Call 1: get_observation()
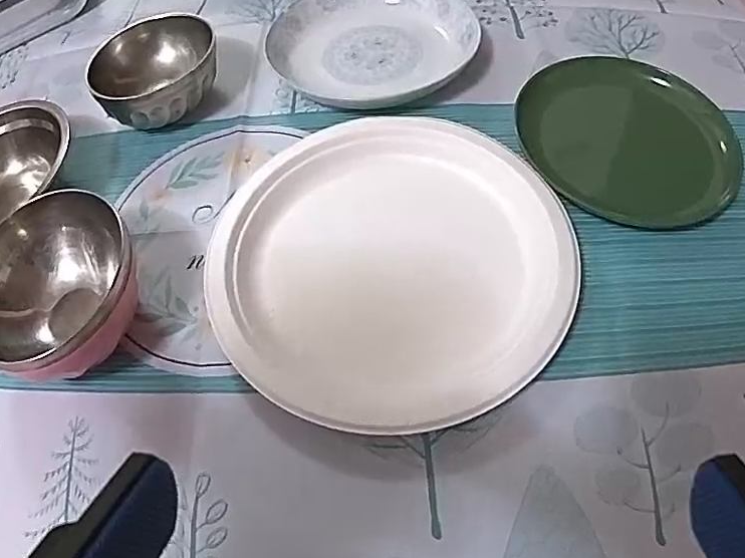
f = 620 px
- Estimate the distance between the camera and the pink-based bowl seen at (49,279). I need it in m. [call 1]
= 0.335
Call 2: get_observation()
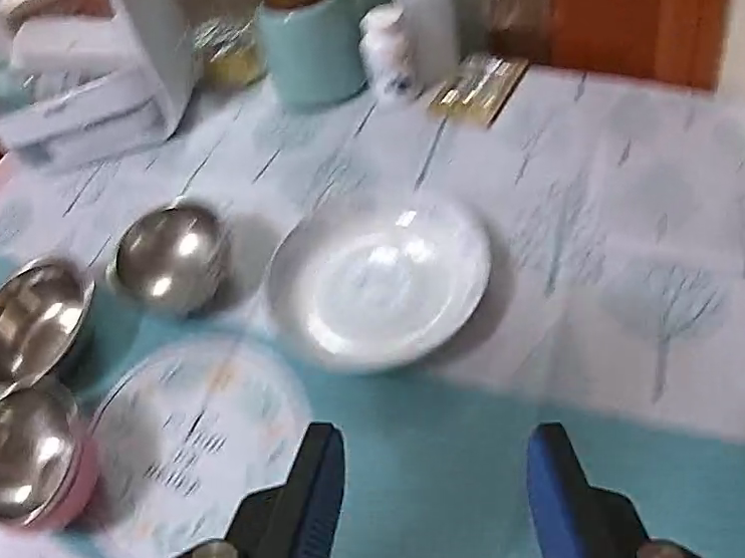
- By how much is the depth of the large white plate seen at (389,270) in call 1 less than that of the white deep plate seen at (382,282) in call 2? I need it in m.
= 0.117
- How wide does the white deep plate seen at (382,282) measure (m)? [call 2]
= 0.185
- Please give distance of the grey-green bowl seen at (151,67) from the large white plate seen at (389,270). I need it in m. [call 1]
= 0.277
